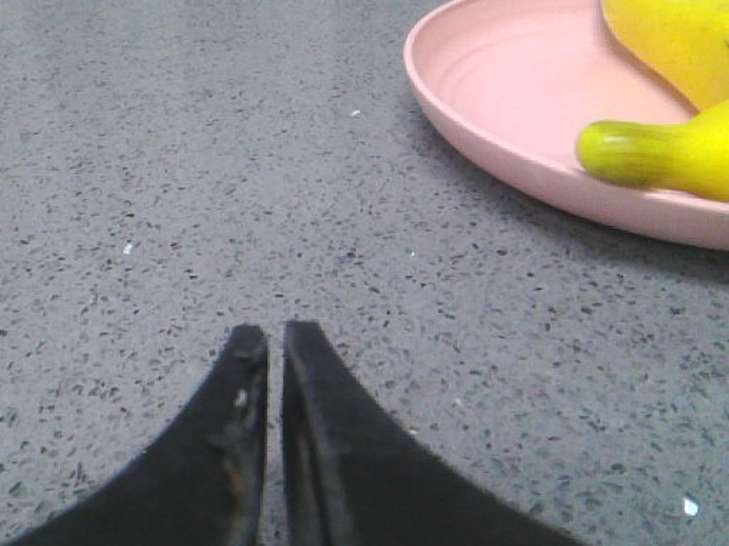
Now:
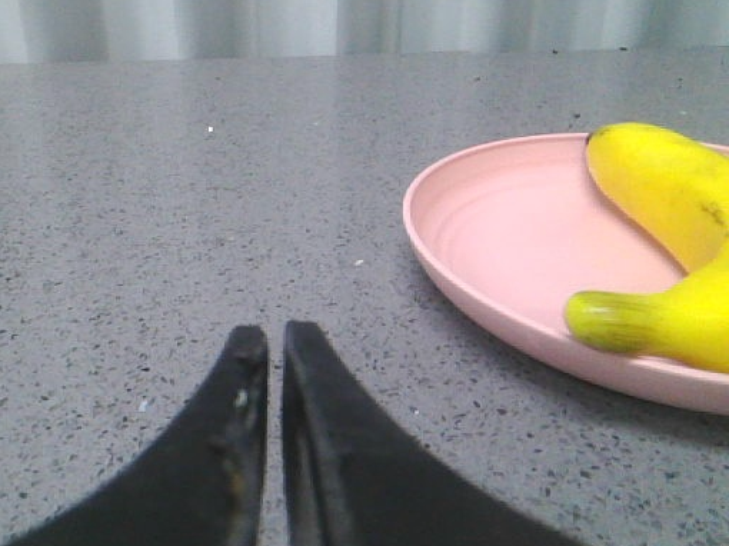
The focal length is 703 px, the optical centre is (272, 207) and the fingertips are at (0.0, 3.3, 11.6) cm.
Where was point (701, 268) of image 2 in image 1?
[716, 104]
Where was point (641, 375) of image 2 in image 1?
[652, 210]
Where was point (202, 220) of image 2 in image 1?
[188, 72]
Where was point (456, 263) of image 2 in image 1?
[460, 104]
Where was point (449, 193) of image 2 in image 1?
[455, 40]
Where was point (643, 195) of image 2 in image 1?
[661, 36]
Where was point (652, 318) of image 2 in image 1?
[671, 146]
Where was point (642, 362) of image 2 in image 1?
[656, 195]
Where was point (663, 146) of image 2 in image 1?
out of view
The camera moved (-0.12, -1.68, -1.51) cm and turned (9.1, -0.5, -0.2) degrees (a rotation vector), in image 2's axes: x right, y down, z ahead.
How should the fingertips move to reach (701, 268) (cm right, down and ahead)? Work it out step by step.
In image 1: (716, 104)
Lens distortion: small
With the camera's turn undone = (716, 104) rotated by (-9.1, 0.5, 0.2) degrees = (720, 218)
Disparity in y = 218 − 268 = -50 px
Pixels from centre = 218 − 207 = 11 px
Depth = (focal length × move down − pixels from centre × move ahead) / disparity = (703 × (-1.68) − 11 × (-1.51)) / (-50) = (-1181.04 − (-16.61)) / (-50) = -1164.43 / (-50) = 23.3 cm
Right of the camera ≈ 14.1 cm
Down from the camera ≈ 2.0 cm
From the fingertips = (right, down, depth) − fingertips = (14.1, 2.0, 23.3) − (0.0, 3.3, 11.6) = (14.1, -1.3, 11.7) cm
Would closing now pinch that exact spot? no
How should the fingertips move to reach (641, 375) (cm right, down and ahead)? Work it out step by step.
In image 1: (652, 210)
Lens distortion: small
With the camera's turn undone = (652, 210) rotated by (-9.1, 0.5, 0.2) degrees = (665, 324)
Disparity in y = 324 − 375 = -51 px
Pixels from centre = 324 − 207 = 117 px
Depth = (focal length × move down − pixels from centre × move ahead) / disparity = (703 × (-1.68) − 117 × (-1.51)) / (-51) = (-1181.04 − (-176.67)) / (-51) = -1004.37 / (-51) = 19.7 cm
Right of the camera ≈ 10.2 cm
Down from the camera ≈ 4.6 cm
From the fingertips = (right, down, depth) − fingertips = (10.2, 4.6, 19.7) − (0.0, 3.3, 11.6) = (10.2, 1.3, 8.1) cm
Would closing now pinch that exact spot? no
